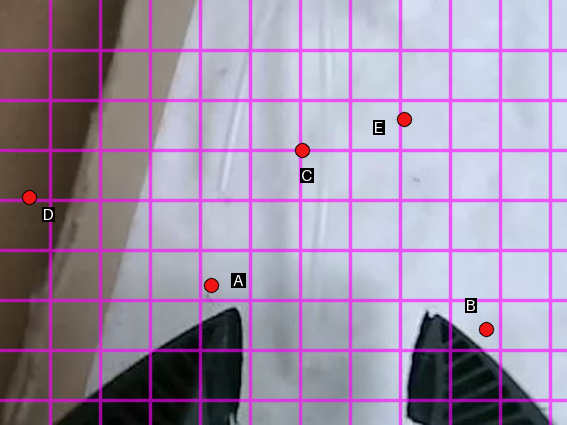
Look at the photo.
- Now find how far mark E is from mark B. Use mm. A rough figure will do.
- 45 mm.
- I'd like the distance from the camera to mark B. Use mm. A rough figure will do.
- 141 mm.
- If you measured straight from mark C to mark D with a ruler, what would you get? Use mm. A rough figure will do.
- 55 mm.
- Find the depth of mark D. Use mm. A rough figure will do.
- 145 mm.
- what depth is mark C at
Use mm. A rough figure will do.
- 146 mm.
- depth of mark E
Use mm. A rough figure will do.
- 147 mm.
